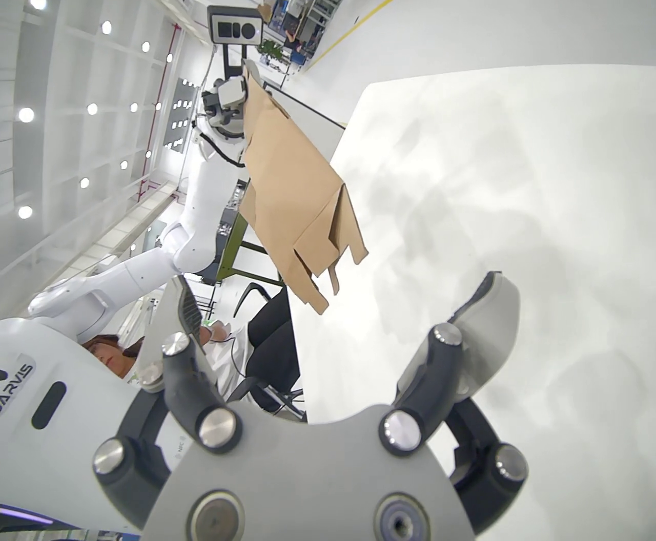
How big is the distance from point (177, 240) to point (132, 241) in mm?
6574

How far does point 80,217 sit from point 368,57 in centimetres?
618.1

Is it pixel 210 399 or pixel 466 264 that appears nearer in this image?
pixel 210 399

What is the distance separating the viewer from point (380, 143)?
1.551 feet

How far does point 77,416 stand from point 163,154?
7.68 metres

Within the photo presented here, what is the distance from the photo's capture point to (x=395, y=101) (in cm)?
46.1

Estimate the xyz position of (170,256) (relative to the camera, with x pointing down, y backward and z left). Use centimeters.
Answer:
(-0.5, -57.3, 35.2)

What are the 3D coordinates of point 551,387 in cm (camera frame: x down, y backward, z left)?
(9.0, -15.4, -16.3)

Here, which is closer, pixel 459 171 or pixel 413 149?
pixel 459 171

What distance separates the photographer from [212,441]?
5.4 centimetres

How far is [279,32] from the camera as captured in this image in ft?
15.10

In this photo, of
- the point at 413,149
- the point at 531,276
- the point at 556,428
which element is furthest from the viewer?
the point at 413,149

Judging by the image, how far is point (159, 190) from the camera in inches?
252.63

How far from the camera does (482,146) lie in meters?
0.26

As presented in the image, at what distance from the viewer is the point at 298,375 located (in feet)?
2.86

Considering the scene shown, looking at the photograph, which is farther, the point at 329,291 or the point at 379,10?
the point at 379,10

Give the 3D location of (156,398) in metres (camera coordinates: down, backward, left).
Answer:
(0.045, -0.076, 0.052)

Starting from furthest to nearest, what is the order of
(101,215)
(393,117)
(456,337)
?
(101,215) → (393,117) → (456,337)

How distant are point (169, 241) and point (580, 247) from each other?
0.68 metres

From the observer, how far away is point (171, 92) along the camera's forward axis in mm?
5961

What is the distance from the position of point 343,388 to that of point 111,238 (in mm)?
7085

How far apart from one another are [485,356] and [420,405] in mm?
27

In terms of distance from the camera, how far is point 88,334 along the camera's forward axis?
1.669ft
